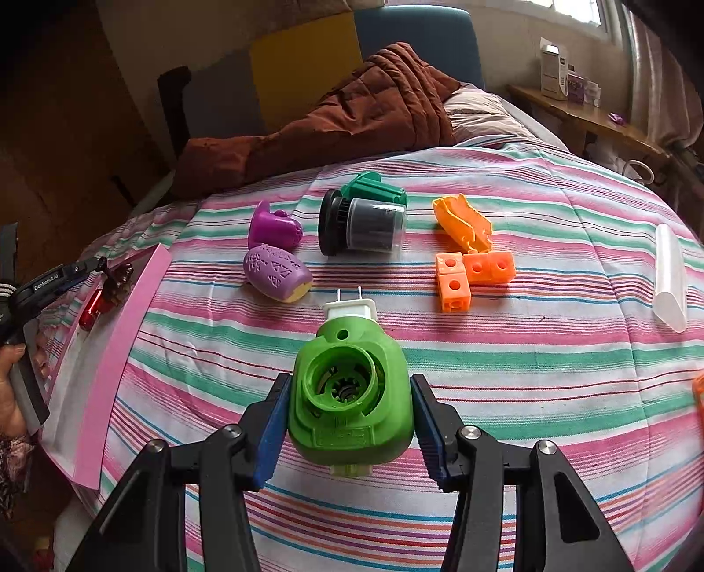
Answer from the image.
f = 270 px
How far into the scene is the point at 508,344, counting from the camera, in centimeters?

15.4

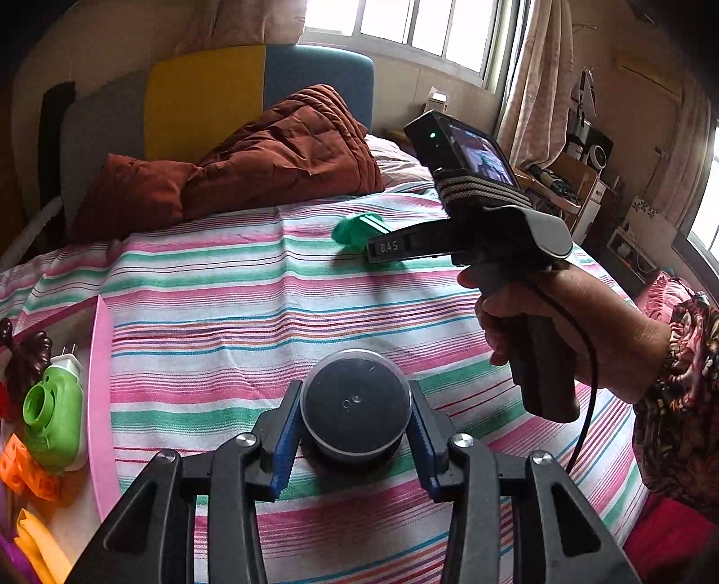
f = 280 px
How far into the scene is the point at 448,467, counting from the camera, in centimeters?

6.9

